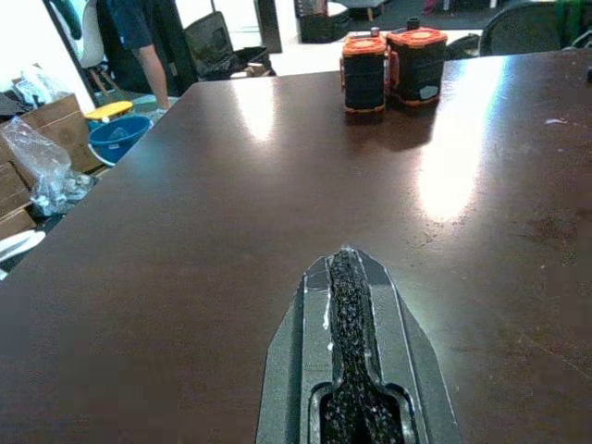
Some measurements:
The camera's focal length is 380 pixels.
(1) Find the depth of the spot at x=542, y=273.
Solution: Maybe 25.8 cm.
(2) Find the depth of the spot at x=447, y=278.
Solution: Maybe 26.5 cm.
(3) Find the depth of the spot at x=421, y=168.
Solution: Maybe 38.4 cm.
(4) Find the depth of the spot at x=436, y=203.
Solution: Maybe 33.6 cm.
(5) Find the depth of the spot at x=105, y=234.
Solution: Maybe 36.5 cm.
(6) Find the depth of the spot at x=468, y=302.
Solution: Maybe 24.7 cm.
